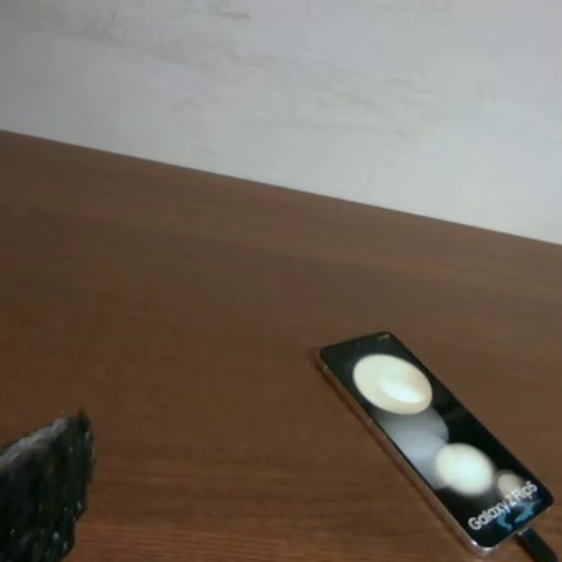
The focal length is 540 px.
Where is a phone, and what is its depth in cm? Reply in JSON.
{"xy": [477, 485], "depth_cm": 30.8}
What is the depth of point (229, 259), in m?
0.460
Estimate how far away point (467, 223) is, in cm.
66.2
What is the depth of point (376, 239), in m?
0.563
